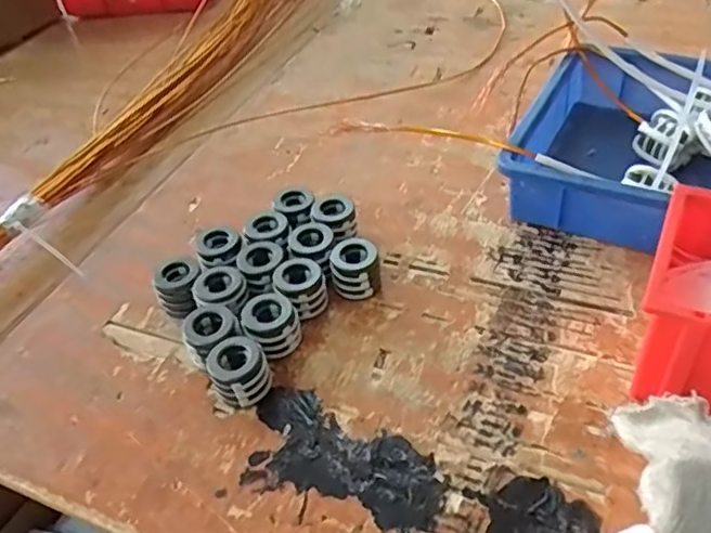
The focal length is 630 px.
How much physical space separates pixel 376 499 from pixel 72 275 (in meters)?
0.442

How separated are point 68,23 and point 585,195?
47.97 inches

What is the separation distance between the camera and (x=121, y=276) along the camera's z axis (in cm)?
70.2

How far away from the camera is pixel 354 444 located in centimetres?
51.4

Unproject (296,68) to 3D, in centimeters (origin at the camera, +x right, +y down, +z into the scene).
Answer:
(-9.5, -31.7, 101.2)

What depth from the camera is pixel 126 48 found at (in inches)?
49.11

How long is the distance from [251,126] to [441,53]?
1.184ft

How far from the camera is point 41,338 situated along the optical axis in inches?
24.95

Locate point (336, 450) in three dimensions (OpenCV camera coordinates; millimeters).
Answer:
(-15, 149, 513)

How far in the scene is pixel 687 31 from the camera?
103.5 centimetres

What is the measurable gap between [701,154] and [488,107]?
265 millimetres

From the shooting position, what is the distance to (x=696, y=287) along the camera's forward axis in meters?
0.537

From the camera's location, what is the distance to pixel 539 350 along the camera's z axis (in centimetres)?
57.0

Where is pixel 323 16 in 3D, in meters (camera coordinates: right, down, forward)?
(-0.062, -0.481, 1.215)

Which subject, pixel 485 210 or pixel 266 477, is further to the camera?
pixel 485 210

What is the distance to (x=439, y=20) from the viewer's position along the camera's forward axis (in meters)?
1.148

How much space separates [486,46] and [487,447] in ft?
2.525

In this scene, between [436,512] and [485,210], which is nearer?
[436,512]

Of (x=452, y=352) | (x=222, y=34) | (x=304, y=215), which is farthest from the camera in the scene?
(x=222, y=34)

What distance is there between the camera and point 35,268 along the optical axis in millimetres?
728

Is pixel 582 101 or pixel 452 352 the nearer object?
pixel 452 352

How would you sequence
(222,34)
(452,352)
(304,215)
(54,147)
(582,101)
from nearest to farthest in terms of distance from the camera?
(452,352) < (304,215) < (582,101) < (54,147) < (222,34)

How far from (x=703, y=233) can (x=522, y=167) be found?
181 millimetres
